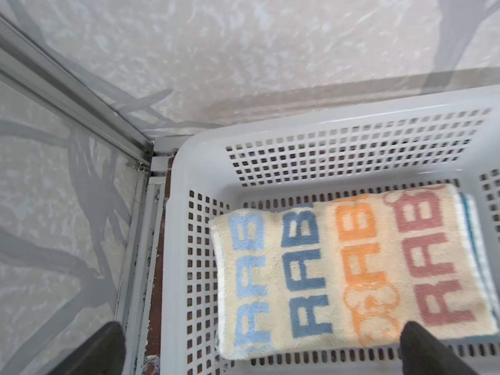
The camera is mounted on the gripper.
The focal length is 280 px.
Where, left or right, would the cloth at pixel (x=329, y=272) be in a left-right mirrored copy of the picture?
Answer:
left
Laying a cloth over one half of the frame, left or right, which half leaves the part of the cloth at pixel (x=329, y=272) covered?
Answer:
right
